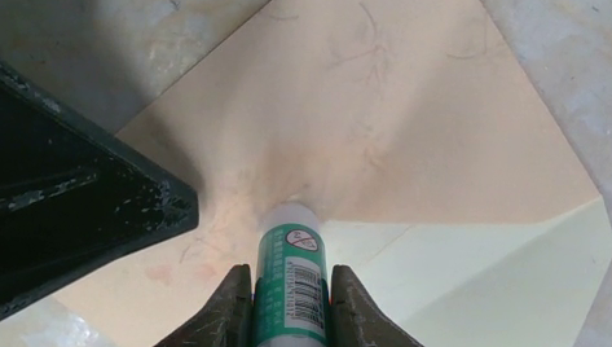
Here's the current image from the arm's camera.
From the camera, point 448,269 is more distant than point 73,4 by 37 mm.
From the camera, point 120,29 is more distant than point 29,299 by 27 mm.
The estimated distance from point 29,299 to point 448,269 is 127 mm.
